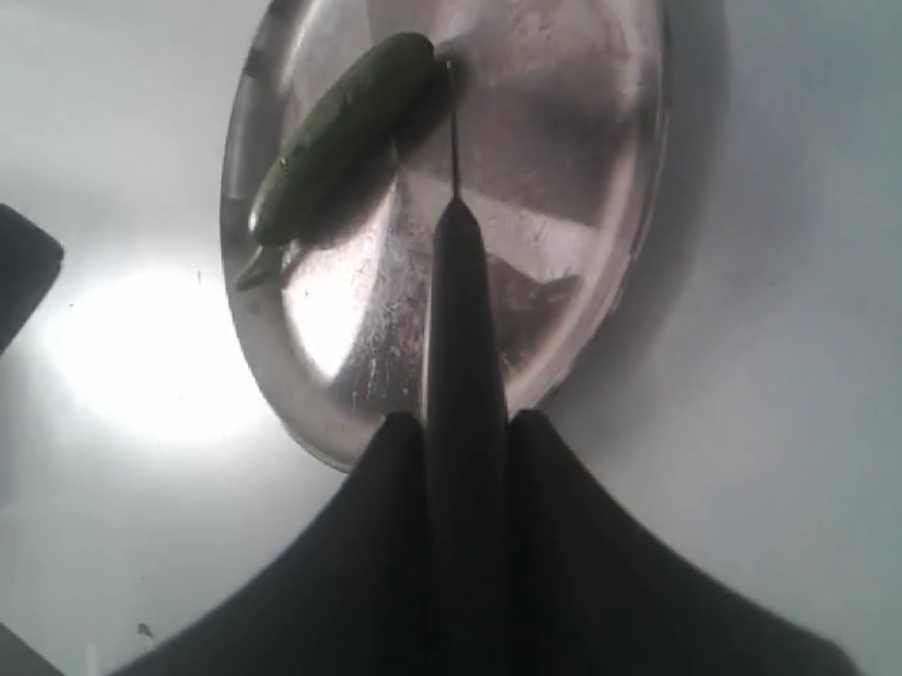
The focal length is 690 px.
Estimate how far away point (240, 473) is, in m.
0.401
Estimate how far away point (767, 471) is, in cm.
19.4
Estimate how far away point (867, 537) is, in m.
0.175
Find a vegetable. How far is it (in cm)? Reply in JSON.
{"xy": [337, 134], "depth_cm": 30.3}
